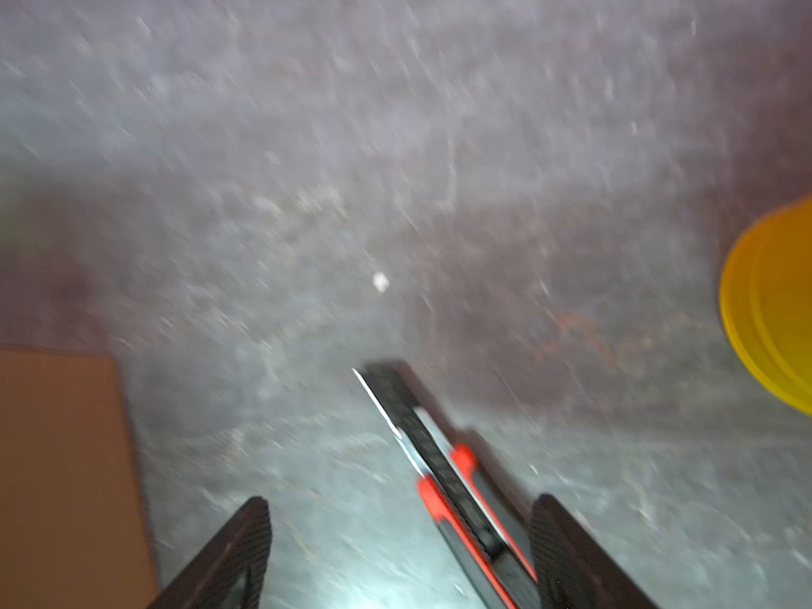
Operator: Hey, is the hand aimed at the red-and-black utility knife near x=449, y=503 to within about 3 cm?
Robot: No
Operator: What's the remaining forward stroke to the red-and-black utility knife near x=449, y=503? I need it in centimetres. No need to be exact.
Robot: 5 cm
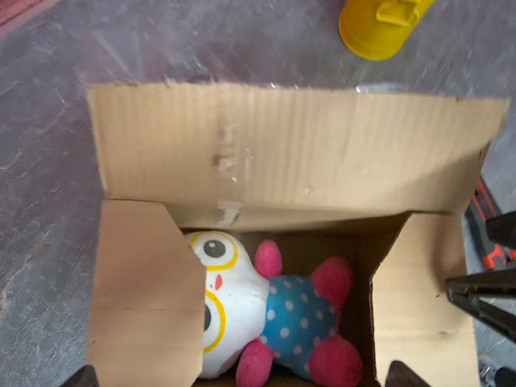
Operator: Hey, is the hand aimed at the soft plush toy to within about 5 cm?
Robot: No
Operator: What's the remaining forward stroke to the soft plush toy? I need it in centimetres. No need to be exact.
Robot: 13 cm
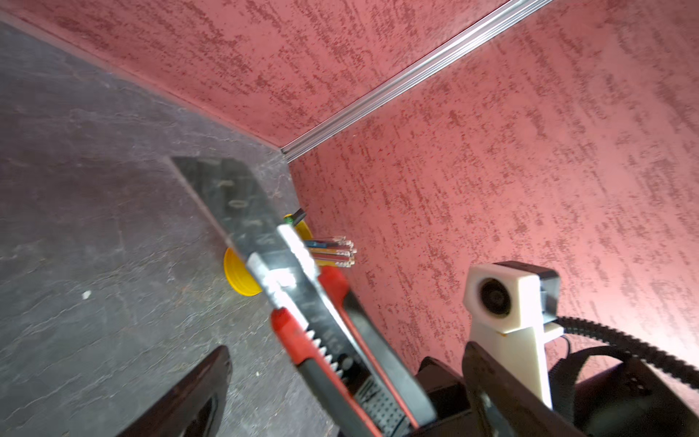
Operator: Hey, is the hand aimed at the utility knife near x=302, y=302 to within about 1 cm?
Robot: No
